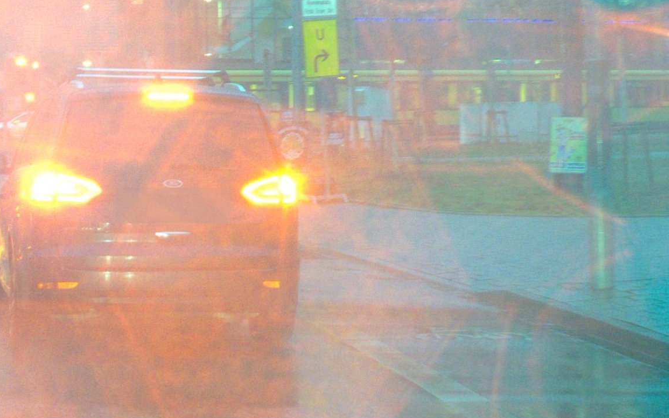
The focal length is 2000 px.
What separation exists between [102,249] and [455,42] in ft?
63.2

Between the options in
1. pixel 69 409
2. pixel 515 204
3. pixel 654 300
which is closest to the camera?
pixel 69 409

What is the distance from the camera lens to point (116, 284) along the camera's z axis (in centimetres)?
1189

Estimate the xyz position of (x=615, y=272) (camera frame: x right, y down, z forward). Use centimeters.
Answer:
(222, 50, 1577)

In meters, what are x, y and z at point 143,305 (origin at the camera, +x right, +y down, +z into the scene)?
(-1.13, 0.57, 11.88)

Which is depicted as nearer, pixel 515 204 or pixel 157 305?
pixel 157 305

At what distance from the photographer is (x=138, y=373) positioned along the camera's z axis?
1195 cm

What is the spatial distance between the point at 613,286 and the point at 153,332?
16.8ft

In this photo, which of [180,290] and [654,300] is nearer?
[180,290]

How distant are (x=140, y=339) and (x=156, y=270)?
0.42 metres

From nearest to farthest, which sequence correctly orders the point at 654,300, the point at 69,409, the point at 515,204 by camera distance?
the point at 69,409, the point at 654,300, the point at 515,204

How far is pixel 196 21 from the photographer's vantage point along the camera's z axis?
3072cm

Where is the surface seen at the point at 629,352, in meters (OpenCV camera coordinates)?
(1.95, 0.95, 13.25)

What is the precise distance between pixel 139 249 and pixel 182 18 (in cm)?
1903

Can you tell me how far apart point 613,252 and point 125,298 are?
5253mm

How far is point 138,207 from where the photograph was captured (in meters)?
11.9

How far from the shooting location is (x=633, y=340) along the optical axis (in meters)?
13.5

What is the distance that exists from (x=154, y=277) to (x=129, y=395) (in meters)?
0.71

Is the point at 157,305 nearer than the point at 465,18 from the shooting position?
Yes

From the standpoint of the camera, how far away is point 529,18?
3061 centimetres

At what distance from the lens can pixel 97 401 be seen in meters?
11.8

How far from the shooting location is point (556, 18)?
30.6 metres

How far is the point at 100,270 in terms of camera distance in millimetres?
11882
